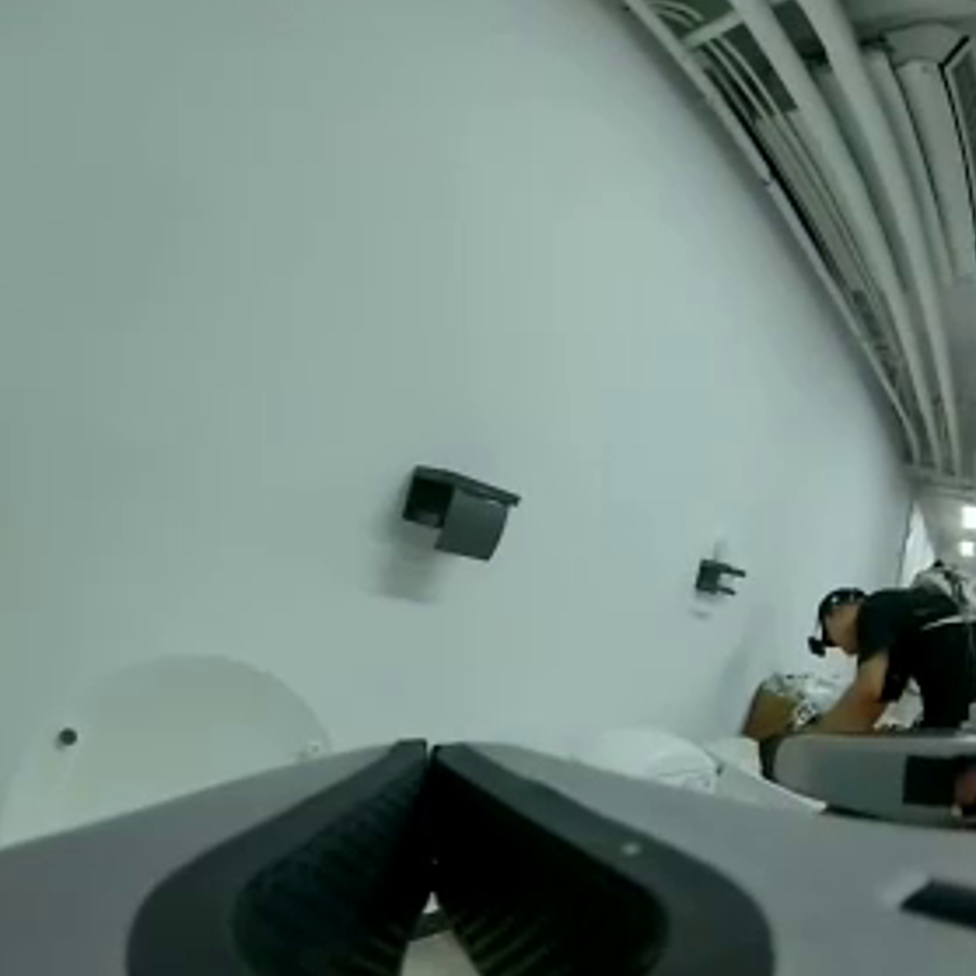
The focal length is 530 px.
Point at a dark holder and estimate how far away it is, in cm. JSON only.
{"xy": [460, 512], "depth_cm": 88.6}
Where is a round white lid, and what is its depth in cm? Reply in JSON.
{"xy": [173, 743], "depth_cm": 47.1}
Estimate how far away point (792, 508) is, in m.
2.081
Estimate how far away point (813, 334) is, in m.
2.089
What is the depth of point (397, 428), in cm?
91.6
